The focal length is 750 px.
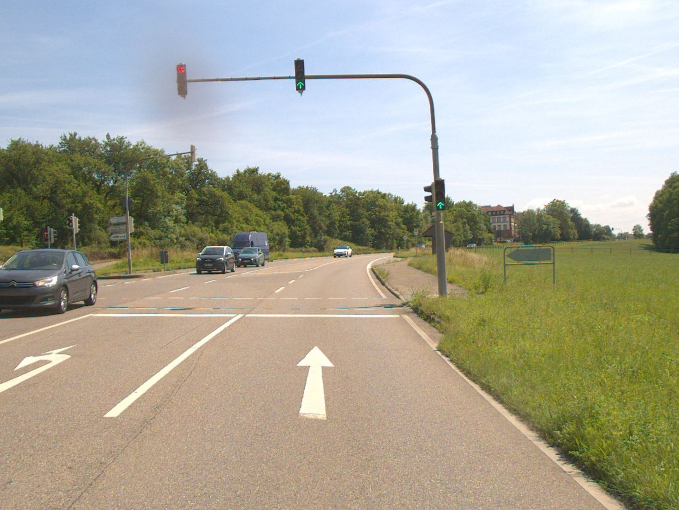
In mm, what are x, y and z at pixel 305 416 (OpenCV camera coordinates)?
(-319, 1418, 6922)

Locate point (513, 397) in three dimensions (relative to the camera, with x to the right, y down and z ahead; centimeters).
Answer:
(173, 134, 750)

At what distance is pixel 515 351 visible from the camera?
957 centimetres

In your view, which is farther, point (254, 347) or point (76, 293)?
point (76, 293)

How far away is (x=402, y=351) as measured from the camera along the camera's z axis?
1120 centimetres

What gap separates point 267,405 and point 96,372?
2.94 meters

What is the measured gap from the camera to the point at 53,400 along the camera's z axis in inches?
292

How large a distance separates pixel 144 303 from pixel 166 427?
14881 mm

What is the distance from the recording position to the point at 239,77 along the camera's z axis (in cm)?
2121

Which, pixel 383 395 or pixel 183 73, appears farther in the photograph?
pixel 183 73

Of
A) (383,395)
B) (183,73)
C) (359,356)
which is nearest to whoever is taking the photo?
(383,395)

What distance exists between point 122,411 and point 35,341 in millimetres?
5780

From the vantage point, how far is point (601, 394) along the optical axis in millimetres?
6616

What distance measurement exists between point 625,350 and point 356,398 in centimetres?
333

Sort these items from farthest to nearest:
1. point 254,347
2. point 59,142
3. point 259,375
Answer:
point 59,142 → point 254,347 → point 259,375

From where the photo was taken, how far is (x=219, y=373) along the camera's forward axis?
903 centimetres

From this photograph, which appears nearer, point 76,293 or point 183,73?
point 76,293

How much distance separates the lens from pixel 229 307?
61.9 ft

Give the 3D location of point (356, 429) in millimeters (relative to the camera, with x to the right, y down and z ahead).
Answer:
(144, 1415, 6380)

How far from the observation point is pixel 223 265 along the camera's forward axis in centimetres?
4369

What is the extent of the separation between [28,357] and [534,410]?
22.9 feet

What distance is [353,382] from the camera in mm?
8562

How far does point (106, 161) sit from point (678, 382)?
242 feet
